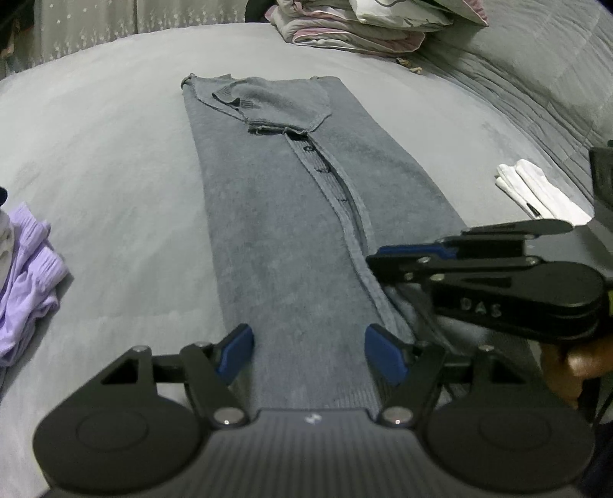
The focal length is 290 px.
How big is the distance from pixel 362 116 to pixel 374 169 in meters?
0.151

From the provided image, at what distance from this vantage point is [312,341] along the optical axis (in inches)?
6.59

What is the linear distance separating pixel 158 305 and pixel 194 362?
103 mm

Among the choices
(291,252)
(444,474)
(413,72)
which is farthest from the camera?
(413,72)

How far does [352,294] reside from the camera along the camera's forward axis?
0.629 ft

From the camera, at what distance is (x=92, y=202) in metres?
0.211

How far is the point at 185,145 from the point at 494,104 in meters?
0.830

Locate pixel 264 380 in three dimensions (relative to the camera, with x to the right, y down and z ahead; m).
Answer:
(-0.027, 0.064, 0.149)

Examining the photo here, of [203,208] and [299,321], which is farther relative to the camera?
[203,208]

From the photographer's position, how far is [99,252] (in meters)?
0.181

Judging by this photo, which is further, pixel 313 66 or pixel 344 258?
pixel 313 66

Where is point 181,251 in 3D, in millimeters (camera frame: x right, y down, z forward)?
(-99, -10, 197)

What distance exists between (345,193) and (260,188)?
0.076 m

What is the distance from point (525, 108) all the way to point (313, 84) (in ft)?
2.022

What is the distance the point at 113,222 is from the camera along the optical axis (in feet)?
0.661

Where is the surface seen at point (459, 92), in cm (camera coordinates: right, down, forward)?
(42.7, -50.4, 63.9)

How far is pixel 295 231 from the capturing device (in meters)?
0.216

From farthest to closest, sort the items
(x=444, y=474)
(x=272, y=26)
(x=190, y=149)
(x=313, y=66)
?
(x=272, y=26)
(x=313, y=66)
(x=190, y=149)
(x=444, y=474)

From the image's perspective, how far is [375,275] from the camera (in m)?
0.197

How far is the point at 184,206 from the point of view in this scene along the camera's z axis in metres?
0.225

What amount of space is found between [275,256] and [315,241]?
0.033m

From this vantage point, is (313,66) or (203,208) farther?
(313,66)

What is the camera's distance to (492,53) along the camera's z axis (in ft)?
1.828
